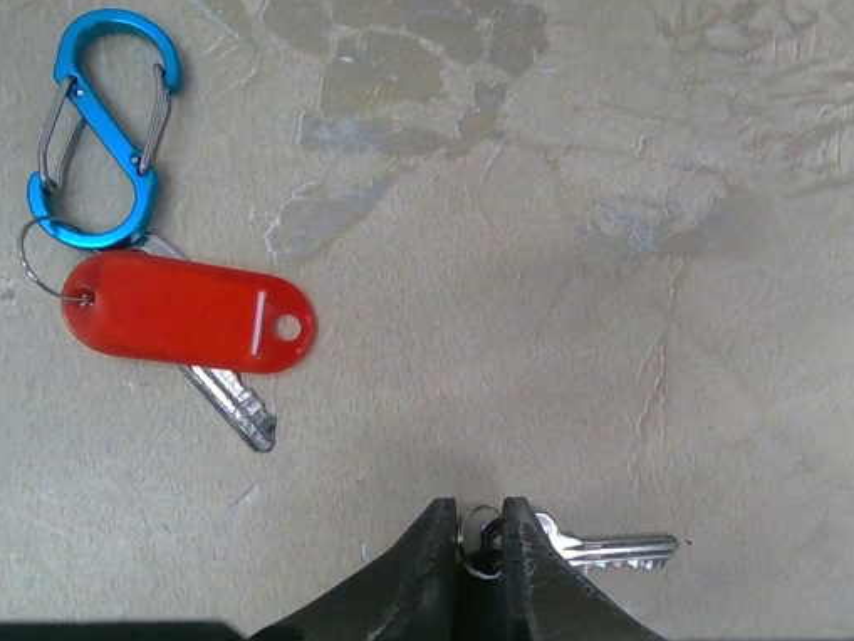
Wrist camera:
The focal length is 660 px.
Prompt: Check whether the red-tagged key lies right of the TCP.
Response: No.

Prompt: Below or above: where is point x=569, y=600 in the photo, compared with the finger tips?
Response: Below.

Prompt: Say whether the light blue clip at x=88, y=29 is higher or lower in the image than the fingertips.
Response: Higher.

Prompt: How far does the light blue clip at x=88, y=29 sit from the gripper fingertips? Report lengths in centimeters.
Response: 13.1 cm.

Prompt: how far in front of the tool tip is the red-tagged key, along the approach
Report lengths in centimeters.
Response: 2.4 cm.

